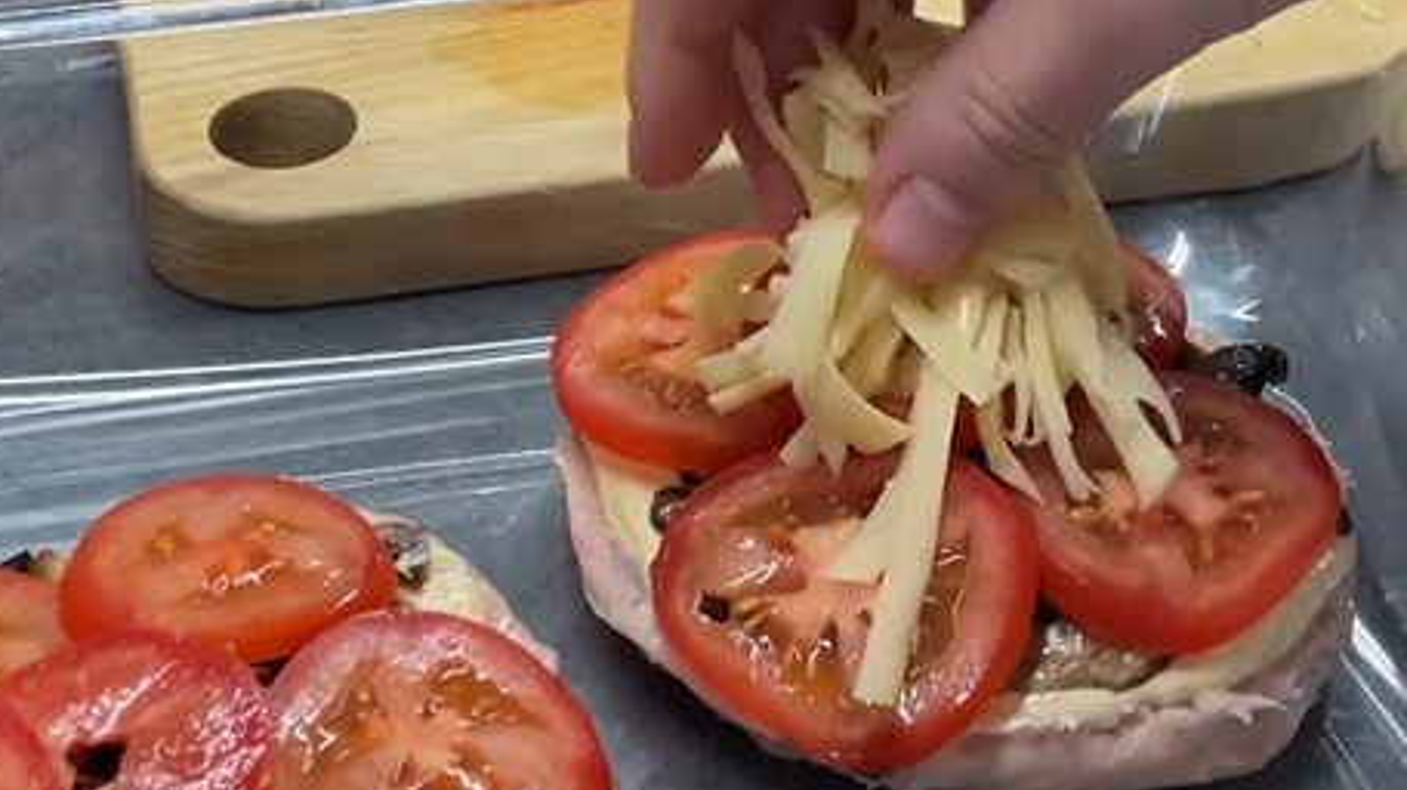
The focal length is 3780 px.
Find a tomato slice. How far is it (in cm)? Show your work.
Pixel: (822, 624)
Edge pixels: (652, 581), (1029, 637)
Span in the image = √((1029 − 652)² + (637 − 581)²) = 381 px
Real span ≈ 6.4 cm
Distance from the camera = focal length × real span / span in the image = 3780 × 6.4 / 381 = 63.5 cm
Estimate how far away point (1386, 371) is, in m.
0.724
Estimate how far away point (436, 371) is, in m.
0.734
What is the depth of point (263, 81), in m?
0.741
